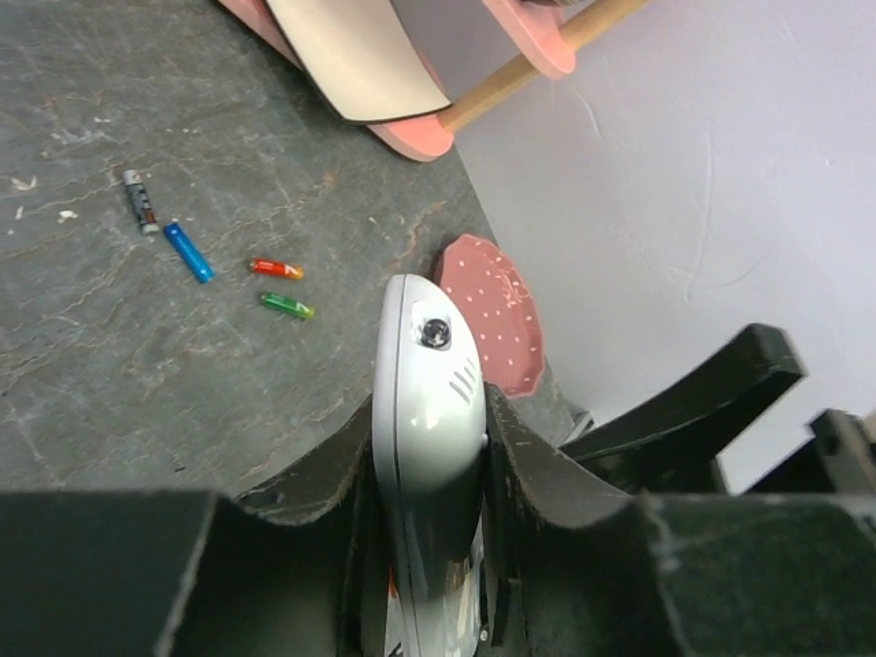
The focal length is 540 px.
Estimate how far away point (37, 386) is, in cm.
27.2
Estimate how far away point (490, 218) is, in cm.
75.6
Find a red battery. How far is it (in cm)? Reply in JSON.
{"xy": [271, 267], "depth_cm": 40.1}
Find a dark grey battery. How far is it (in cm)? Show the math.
Position in the image: (134, 188)
Edge pixels: (129, 170), (150, 231)
Apparent size = √((150 - 129)² + (231 - 170)²) = 65 px
Actual size ≈ 4.1 cm
Depth = focal length · actual size / apparent size = 540 · 4.1 / 65 = 34.1 cm
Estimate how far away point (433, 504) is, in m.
0.103
